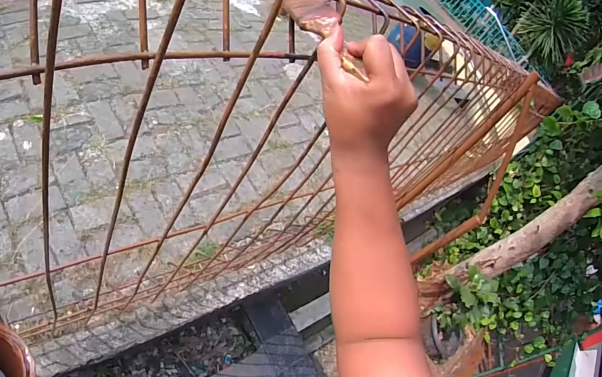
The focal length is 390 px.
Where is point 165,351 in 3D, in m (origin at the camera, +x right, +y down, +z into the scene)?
(-0.536, 0.671, 1.414)

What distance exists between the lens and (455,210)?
3.568 metres

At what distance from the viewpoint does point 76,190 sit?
113.7cm

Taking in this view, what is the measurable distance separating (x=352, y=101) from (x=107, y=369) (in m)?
1.371

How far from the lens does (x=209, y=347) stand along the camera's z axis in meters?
1.542

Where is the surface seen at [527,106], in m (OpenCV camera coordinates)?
(0.942, -0.345, 1.348)

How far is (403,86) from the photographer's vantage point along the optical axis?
310mm

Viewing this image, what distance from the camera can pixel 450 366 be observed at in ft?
9.257

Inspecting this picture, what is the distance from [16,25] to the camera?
1.328 metres

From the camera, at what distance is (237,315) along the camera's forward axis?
166.8 cm

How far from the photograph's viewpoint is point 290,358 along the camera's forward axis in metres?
1.591

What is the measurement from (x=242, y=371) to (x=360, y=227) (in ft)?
4.393

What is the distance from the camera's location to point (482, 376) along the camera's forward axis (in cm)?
380.5

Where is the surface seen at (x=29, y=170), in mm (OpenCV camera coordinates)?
(-890, -83, 1056)
